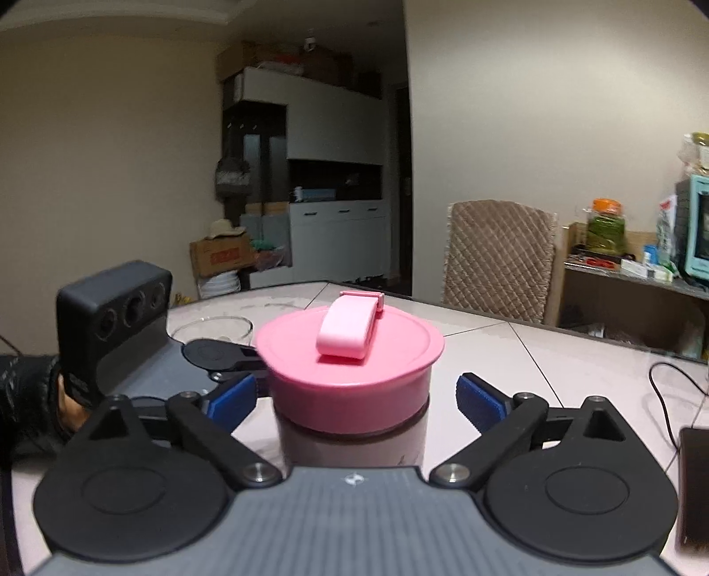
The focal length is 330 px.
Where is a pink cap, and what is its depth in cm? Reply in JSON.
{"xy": [350, 367], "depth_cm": 13.2}
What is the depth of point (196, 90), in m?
1.875
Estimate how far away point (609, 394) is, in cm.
29.2
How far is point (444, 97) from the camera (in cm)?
120.9
